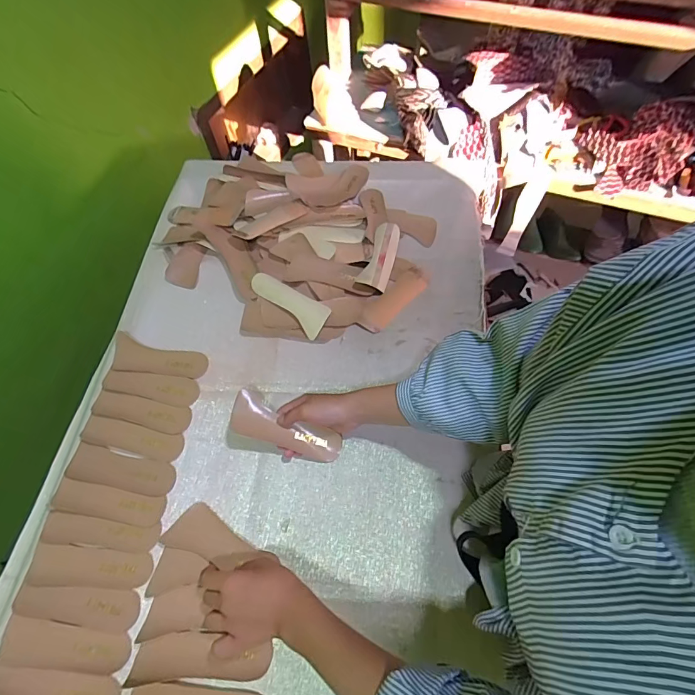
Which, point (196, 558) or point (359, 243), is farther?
point (359, 243)

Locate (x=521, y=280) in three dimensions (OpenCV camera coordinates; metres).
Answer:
(0.637, -0.247, 1.518)

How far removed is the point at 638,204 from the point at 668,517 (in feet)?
3.21

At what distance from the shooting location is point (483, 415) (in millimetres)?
430

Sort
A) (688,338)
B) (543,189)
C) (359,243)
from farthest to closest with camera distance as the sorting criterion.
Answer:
(543,189) > (359,243) > (688,338)

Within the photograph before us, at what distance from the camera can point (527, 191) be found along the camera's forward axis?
1.01 metres

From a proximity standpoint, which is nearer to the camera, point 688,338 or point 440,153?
point 688,338

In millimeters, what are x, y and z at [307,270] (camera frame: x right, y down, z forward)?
(-67, -131, 700)

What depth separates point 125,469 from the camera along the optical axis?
0.57 metres

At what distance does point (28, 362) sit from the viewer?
35.06 inches

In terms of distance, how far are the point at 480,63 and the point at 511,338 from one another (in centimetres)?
89.0

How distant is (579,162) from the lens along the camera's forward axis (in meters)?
0.94

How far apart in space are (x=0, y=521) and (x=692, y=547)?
52.57 inches

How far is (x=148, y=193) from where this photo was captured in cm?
110.0

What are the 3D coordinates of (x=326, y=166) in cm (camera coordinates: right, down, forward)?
(-4.2, -35.8, 82.1)

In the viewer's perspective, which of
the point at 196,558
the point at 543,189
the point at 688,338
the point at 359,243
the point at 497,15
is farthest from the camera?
the point at 543,189

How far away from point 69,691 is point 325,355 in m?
0.49

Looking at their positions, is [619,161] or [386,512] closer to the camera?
[386,512]

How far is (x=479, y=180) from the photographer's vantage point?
1.02 metres

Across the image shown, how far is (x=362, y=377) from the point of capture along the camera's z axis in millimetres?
629

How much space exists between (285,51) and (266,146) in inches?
12.25

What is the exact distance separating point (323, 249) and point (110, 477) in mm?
466

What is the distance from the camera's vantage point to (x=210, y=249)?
731 mm
